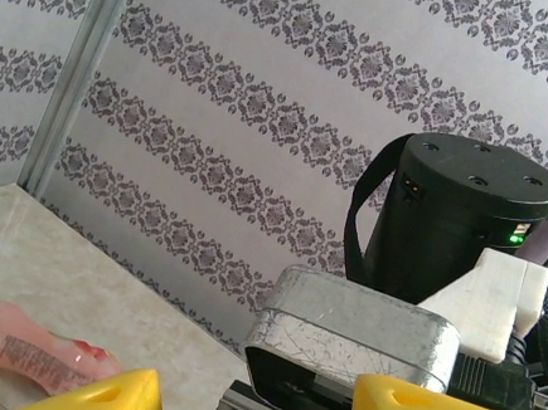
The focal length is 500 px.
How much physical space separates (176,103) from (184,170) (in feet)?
0.359

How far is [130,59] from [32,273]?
14.82 inches

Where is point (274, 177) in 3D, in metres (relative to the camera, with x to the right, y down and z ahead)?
(-0.001, -0.043, 0.787)

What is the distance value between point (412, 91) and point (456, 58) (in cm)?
7.0

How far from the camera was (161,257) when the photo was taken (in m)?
0.870

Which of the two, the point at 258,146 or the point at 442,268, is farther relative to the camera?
the point at 258,146

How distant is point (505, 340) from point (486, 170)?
0.089 metres

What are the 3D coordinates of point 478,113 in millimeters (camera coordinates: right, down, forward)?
(279, -125, 690)

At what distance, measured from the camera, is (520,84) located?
0.669 metres

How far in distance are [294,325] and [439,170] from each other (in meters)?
0.092

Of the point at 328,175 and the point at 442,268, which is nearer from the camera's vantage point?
the point at 442,268

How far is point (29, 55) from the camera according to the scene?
736 millimetres

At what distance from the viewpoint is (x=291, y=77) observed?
749mm

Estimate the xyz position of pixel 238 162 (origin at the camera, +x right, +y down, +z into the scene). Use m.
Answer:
(-0.057, -0.068, 0.798)

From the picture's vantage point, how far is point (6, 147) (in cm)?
81.0

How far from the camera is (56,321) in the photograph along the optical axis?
2.078ft

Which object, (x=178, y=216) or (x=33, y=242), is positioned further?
(x=178, y=216)

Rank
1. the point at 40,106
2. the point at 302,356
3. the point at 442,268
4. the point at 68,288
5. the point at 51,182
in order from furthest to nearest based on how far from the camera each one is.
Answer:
the point at 51,182, the point at 40,106, the point at 68,288, the point at 442,268, the point at 302,356

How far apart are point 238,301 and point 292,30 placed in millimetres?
444

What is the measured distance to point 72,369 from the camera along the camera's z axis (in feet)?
1.667

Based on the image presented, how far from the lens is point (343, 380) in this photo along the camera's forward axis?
0.097m

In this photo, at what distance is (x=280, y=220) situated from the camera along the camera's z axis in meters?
0.798

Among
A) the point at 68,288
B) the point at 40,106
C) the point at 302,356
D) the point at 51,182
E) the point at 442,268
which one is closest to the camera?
the point at 302,356
